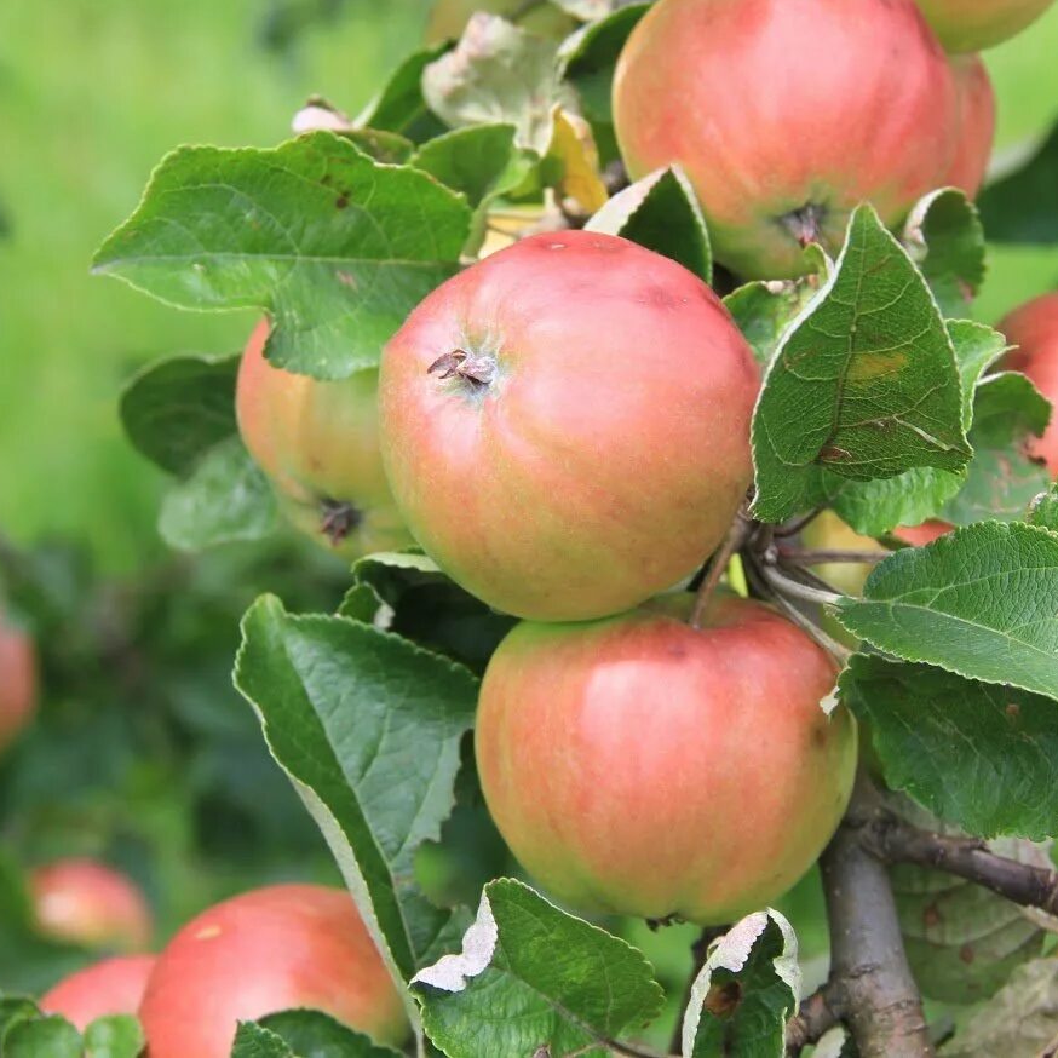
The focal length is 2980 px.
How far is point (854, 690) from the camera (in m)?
0.539
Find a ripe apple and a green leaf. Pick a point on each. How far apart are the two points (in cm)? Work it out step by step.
Ripe apple: at (568, 425), depth ≈ 51.9 cm
Green leaf: at (358, 751), depth ≈ 58.2 cm
Difference in the image plane ≈ 7.6 cm
Depth difference = 58.2 - 51.9 = 6.3 cm
Straight-line distance = sqrt(difference in the image plane^2 + depth difference^2) = sqrt(7.6^2 + 6.3^2) = 9.9 cm
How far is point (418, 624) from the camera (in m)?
0.604
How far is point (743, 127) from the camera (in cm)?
57.0
